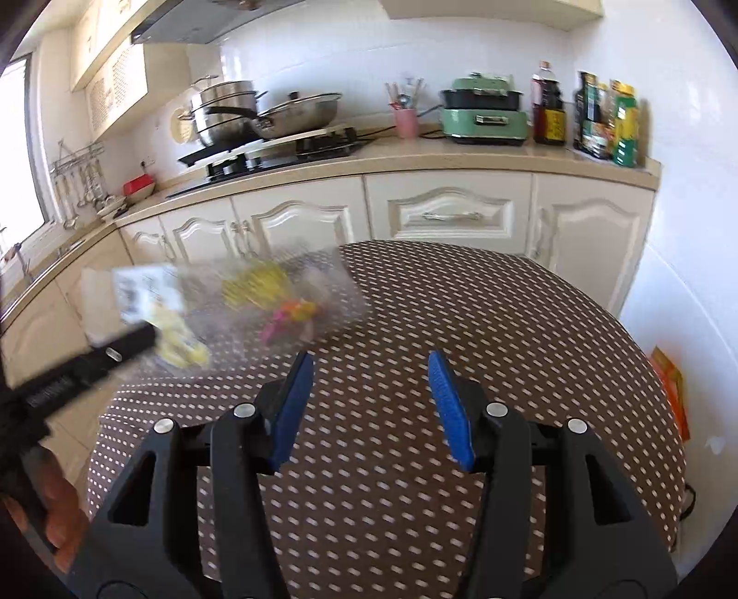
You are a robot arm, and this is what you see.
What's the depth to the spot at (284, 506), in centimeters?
13.6 centimeters.
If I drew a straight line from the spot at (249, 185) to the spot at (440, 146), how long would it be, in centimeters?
53.0 centimeters.
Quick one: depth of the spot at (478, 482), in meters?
0.137 meters.
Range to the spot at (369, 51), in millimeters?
868 millimeters.
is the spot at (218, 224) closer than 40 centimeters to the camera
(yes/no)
No.
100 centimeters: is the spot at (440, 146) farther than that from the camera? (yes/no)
No.
